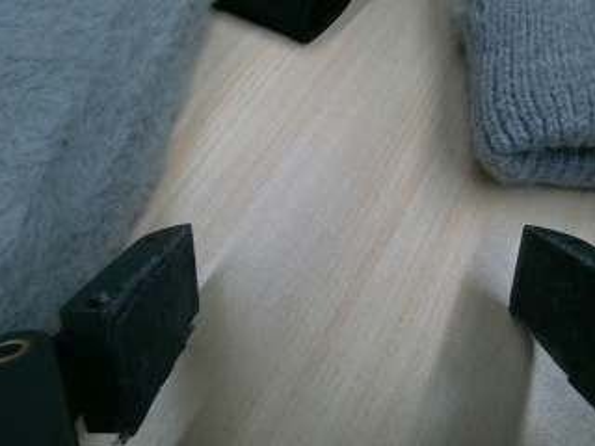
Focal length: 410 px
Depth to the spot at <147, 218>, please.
0.118 meters

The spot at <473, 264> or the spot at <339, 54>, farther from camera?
The spot at <339, 54>

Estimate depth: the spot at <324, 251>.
0.111 meters

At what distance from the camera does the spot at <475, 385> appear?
0.094 meters

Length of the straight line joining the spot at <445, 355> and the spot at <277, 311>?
0.043 meters

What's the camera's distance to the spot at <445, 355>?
0.097 meters

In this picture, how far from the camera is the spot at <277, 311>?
0.104 meters

